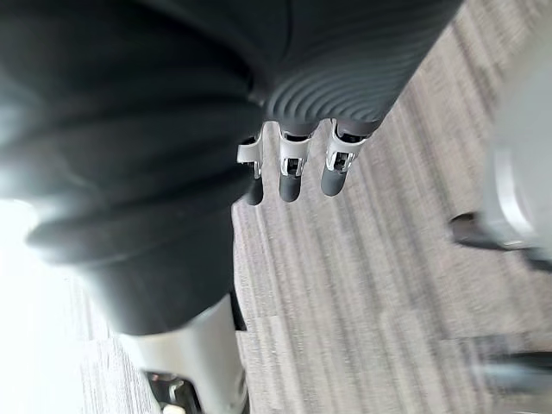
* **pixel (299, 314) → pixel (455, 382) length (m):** 0.33
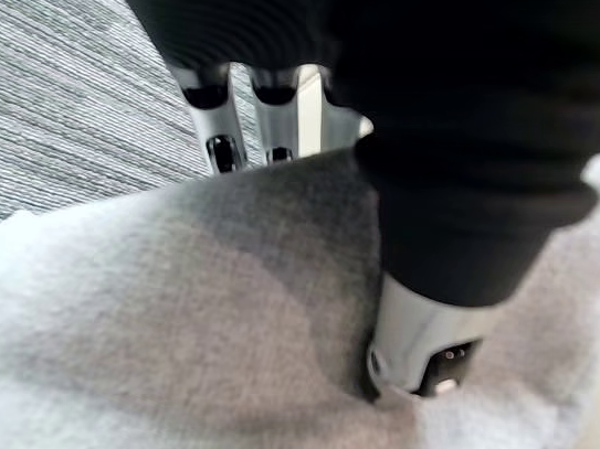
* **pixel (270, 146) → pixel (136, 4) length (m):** 0.08
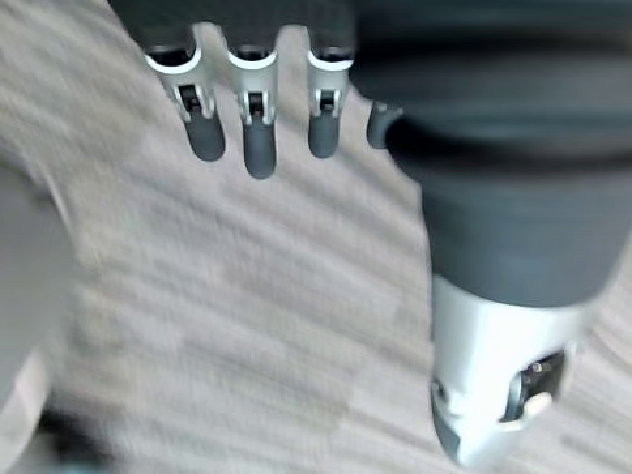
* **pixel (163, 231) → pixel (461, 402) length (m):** 0.51
